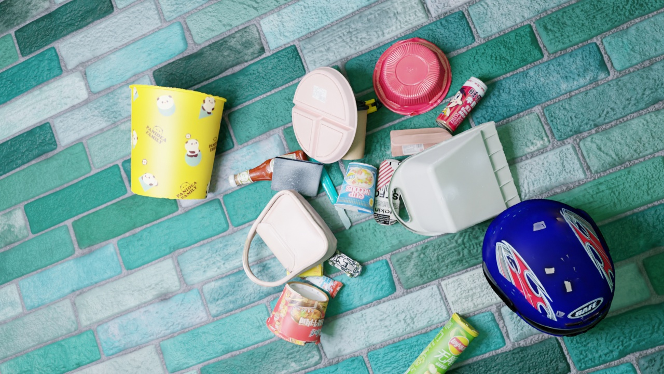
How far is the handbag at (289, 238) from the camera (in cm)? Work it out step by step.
Opposite edges: (245, 272), (321, 217)
Physical size across the line of sight ≈ 22.7 cm
Size in pixels = √((321 - 245)² + (272 - 217)²) = 94 px
Focal length ≈ 480 px
Distance = focal length × physical size / size in pixels = 480 × 22.7 / 94 = 115.9 cm
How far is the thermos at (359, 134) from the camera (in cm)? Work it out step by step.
Opposite edges: (364, 101), (349, 160)
Physical size across the line of sight ≈ 14.7 cm
Size in pixels = √((364 - 349)² + (160 - 101)²) = 61 px
Distance = focal length × physical size / size in pixels = 480 × 14.7 / 61 = 115.7 cm
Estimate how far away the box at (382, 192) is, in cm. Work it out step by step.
Opposite edges: (391, 159), (385, 225)
Physical size across the line of sight ≈ 16.1 cm
Size in pixels = √((391 - 385)² + (225 - 159)²) = 66 px
Distance = focal length × physical size / size in pixels = 480 × 16.1 / 66 = 117.1 cm
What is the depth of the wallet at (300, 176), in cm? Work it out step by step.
Opposite edges: (272, 172), (320, 180)
Physical size across the line of sight ≈ 11.9 cm
Size in pixels = √((320 - 272)² + (180 - 172)²) = 49 px
Distance = focal length × physical size / size in pixels = 480 × 11.9 / 49 = 116.6 cm
